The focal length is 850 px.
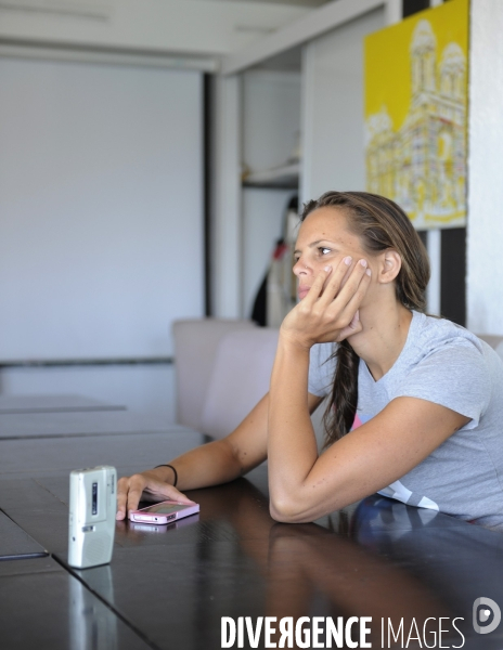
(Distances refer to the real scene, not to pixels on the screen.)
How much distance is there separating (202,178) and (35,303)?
1164 millimetres

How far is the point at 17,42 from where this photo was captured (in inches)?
170

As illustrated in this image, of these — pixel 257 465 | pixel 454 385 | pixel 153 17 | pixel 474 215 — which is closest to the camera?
pixel 454 385

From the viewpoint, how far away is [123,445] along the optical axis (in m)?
1.94

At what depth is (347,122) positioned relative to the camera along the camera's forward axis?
3615 mm

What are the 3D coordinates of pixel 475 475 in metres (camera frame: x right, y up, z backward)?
(0.38, -0.26, -1.45)

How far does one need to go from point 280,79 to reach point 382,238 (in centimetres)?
356

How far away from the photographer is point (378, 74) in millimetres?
3182

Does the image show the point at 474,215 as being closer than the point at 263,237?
Yes

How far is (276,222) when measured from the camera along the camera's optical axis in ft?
16.1

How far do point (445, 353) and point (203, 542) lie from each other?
513mm

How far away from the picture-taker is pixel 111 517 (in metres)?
1.05

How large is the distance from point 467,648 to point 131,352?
398 cm

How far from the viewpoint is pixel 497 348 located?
6.12 ft

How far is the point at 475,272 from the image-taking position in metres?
2.71

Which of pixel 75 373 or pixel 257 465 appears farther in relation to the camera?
pixel 75 373

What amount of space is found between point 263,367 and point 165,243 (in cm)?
238

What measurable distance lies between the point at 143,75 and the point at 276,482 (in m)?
3.75

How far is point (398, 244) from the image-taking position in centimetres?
151

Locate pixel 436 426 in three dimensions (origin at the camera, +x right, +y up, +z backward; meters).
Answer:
(0.29, -0.16, -1.30)

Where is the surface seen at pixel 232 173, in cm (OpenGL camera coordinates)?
(-11, 84, -471)

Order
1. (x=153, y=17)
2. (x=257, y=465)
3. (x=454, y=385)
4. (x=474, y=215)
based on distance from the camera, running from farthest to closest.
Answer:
1. (x=153, y=17)
2. (x=474, y=215)
3. (x=257, y=465)
4. (x=454, y=385)

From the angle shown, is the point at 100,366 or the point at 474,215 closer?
the point at 474,215
